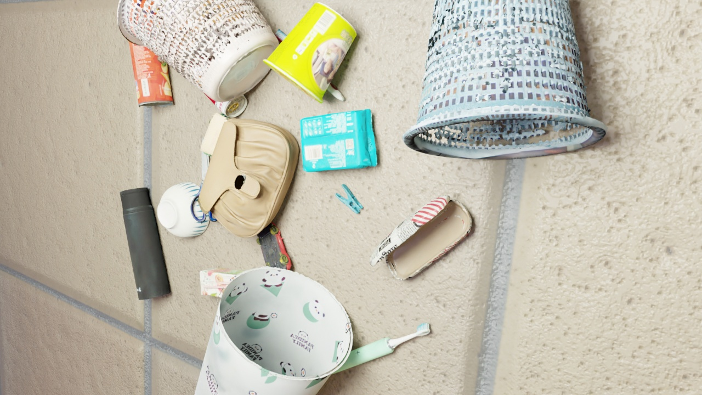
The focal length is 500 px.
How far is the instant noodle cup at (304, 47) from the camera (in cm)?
78.4
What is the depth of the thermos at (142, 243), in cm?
113.1
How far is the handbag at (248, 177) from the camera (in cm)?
88.4
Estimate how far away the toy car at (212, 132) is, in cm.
97.0
